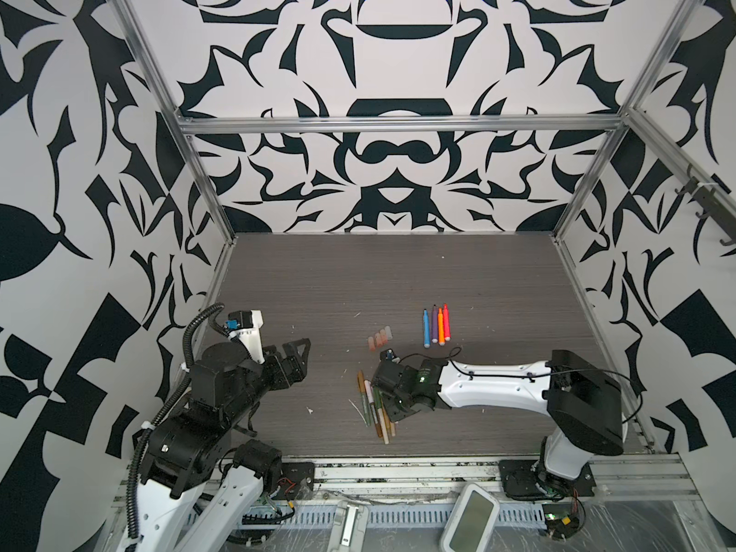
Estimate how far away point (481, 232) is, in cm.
126.0
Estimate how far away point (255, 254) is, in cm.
122.5
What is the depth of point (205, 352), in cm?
47.4
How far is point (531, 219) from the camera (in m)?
1.228
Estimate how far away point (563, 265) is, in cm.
118.1
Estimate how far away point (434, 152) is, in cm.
104.9
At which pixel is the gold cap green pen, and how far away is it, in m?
(368, 419), 0.832 m
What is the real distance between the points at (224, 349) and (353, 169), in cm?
74.2
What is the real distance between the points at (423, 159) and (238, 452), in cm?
88.8
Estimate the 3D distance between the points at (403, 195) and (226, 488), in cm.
90.1
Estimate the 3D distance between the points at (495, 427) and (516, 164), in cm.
75.4
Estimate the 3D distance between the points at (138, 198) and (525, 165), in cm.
106.2
